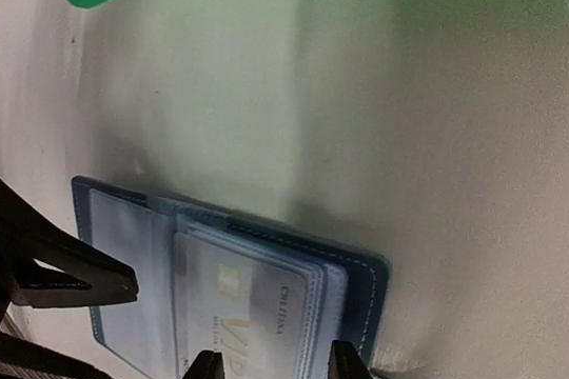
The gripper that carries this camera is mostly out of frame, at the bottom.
- How far ahead, along the approach direction, is the wallet from the gripper fingers in cm? Answer in JSON.
- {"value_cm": 2.7}
- How should I move — left/right, up/down — so the gripper aims at the wallet in cm? Answer in JSON. Count right and up as positive.
- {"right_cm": -0.7, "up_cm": 0.6}
